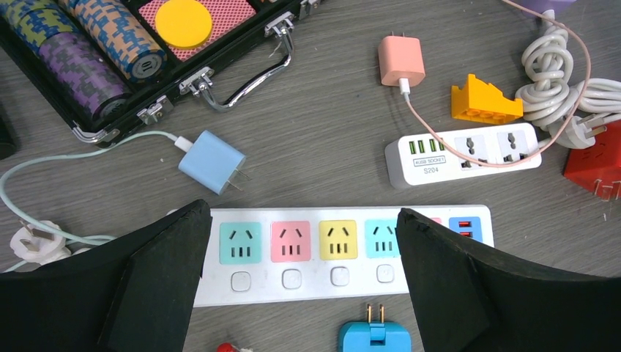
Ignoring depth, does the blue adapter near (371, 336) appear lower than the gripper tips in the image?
yes
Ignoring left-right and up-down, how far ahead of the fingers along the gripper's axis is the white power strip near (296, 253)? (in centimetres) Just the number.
4.1
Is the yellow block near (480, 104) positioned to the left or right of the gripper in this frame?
right
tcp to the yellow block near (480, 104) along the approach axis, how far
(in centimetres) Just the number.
18.2
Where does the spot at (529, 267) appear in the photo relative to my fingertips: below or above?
below
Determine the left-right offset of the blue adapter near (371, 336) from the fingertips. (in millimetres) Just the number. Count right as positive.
58
